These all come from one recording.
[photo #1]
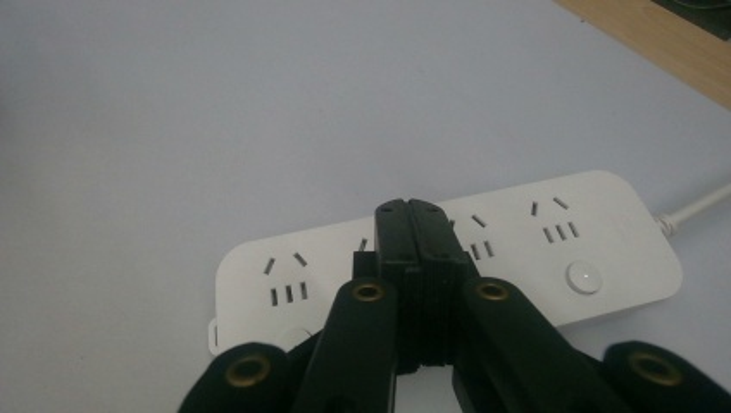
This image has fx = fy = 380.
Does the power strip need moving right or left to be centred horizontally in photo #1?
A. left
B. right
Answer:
A
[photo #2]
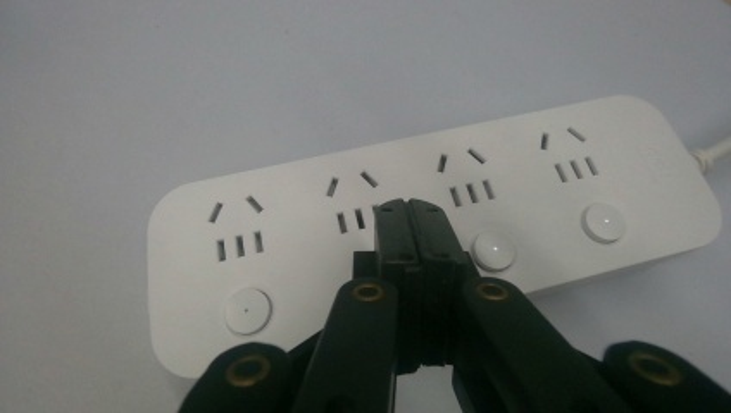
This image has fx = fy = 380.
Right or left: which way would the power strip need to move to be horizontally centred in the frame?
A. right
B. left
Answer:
B
